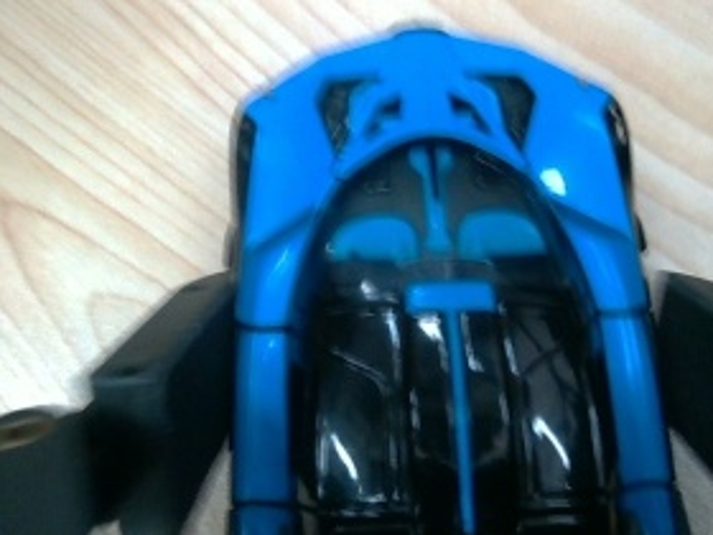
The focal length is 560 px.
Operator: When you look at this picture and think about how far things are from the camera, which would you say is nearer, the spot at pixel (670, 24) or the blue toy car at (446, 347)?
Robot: the blue toy car at (446, 347)
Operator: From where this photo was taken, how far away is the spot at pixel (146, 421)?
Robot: 0.062 meters
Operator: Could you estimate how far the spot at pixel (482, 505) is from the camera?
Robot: 0.068 meters
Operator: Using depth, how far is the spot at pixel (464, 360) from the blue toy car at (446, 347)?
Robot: 0.003 meters
